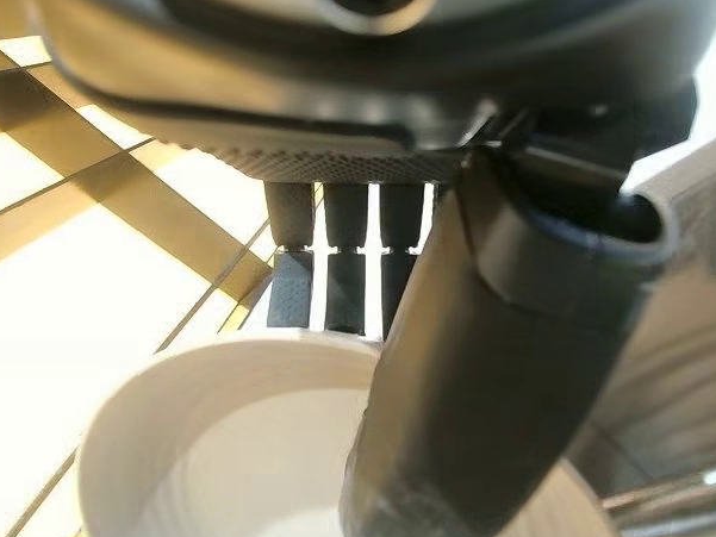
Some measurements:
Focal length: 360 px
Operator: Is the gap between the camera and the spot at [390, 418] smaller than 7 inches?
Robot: yep
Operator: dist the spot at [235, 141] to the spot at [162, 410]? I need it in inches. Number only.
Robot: 3.9
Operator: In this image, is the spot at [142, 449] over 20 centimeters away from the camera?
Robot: nope
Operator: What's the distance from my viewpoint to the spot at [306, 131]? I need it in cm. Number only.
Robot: 6.3
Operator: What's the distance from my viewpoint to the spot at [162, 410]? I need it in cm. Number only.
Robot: 12.4
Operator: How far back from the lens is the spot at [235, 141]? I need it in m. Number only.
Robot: 0.068
